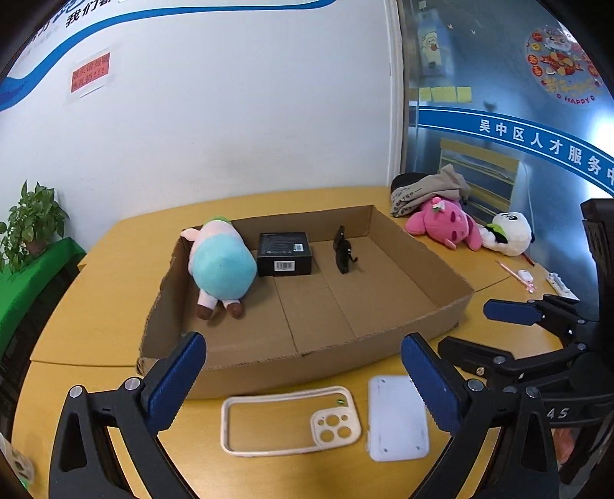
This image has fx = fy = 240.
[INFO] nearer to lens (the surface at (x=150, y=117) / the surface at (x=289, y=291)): The surface at (x=289, y=291)
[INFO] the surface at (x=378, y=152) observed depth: 101.3 centimeters
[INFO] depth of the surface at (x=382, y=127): 94.3 centimeters
